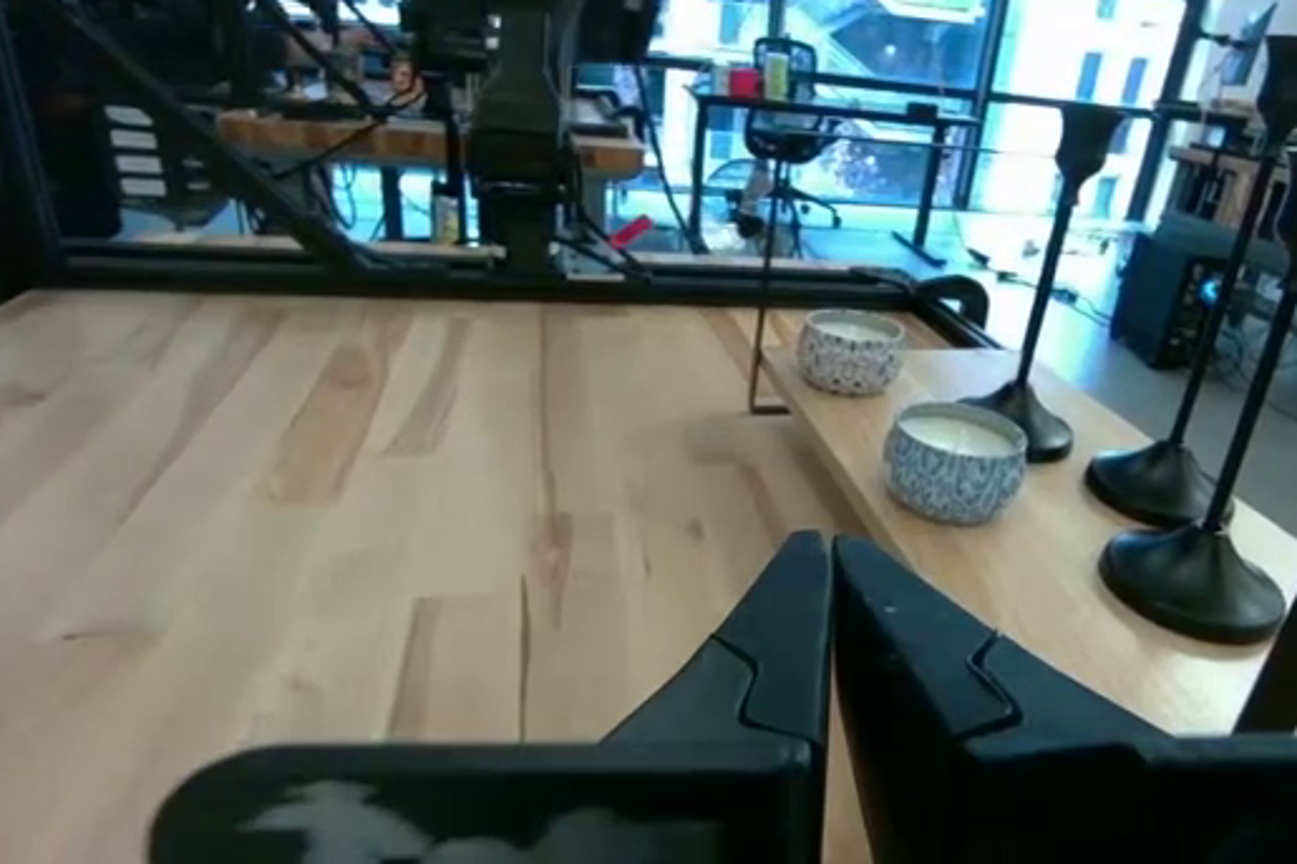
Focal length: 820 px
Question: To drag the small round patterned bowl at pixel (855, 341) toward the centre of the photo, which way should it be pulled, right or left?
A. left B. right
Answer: A

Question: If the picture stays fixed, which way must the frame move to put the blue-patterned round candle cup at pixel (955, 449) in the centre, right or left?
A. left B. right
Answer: B

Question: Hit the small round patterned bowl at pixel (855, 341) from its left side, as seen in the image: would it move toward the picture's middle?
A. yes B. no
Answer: B

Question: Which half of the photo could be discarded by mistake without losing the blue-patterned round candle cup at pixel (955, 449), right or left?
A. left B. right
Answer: A

